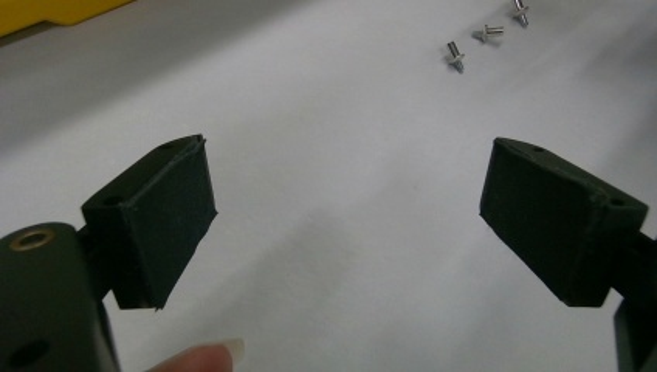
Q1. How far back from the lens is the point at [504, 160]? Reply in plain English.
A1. It's about 8.5 centimetres away.

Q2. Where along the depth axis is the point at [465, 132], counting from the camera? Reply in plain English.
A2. Its depth is about 17.0 centimetres.

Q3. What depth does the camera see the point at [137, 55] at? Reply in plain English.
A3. Somewhere near 18.8 centimetres.

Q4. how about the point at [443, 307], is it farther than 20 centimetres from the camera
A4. No.

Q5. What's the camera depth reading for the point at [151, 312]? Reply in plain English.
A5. Maybe 12.8 centimetres.

